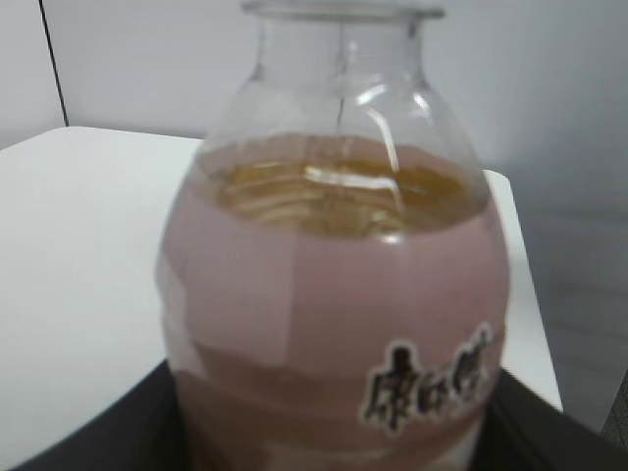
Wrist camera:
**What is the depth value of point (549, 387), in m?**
0.274 meters.

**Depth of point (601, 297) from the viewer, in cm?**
57.9 centimeters.

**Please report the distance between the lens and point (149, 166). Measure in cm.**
55.1 centimeters.

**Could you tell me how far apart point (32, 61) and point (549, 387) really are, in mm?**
686 millimeters.

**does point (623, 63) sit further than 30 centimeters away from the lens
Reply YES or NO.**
YES.

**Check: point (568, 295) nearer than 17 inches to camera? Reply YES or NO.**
NO.

